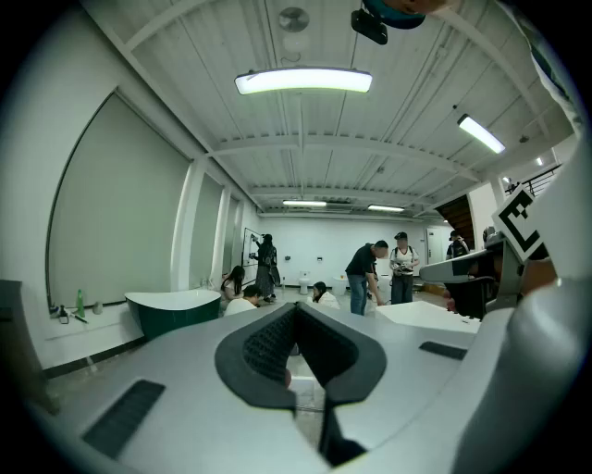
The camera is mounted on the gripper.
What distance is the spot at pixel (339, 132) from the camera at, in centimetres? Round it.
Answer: 176cm
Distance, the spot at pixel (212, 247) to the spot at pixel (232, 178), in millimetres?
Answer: 1559mm
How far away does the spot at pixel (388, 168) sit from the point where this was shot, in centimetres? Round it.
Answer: 242cm
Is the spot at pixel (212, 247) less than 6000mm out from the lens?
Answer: yes
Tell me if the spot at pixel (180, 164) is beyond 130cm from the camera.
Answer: yes
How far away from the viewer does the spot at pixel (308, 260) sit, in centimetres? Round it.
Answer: 490cm
